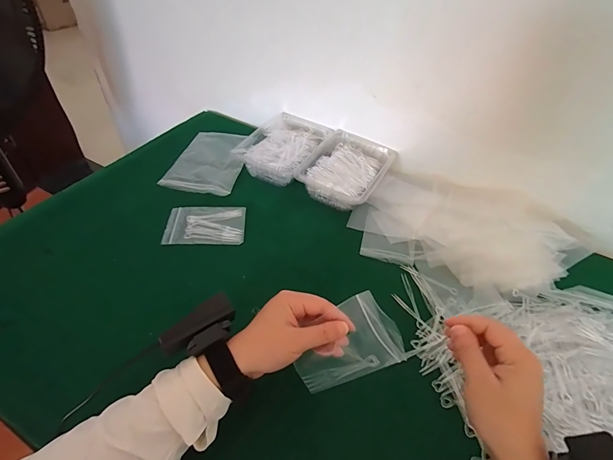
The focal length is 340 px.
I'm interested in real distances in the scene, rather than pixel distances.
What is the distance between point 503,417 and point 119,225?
506 millimetres

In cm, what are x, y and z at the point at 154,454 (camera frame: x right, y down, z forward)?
(-12.7, 18.6, 28.2)

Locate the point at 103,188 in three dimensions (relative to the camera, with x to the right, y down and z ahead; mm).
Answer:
(-327, -68, 547)

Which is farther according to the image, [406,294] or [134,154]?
[134,154]

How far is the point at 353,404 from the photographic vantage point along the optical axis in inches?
18.44

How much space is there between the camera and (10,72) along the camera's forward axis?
2.165 ft

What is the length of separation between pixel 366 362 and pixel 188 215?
364mm

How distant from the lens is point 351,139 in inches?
25.92

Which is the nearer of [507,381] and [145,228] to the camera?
[507,381]

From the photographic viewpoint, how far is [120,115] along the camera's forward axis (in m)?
0.97

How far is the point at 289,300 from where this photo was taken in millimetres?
341

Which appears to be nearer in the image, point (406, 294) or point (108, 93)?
point (406, 294)

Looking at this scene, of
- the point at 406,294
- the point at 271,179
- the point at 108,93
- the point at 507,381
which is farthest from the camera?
the point at 108,93

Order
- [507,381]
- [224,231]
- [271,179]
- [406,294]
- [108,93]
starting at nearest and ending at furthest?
[507,381] → [406,294] → [224,231] → [271,179] → [108,93]

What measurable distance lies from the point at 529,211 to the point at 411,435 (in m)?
0.36

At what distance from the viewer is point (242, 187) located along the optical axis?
23.89 inches

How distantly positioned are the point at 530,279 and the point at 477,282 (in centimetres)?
6.3

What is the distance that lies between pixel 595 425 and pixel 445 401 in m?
0.14

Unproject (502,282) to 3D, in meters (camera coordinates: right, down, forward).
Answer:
(0.266, 0.072, 0.459)

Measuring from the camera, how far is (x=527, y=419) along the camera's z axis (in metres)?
0.26

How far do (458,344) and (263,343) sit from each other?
7.08 inches

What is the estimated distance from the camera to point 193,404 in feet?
0.96

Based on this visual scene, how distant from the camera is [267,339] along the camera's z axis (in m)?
0.32
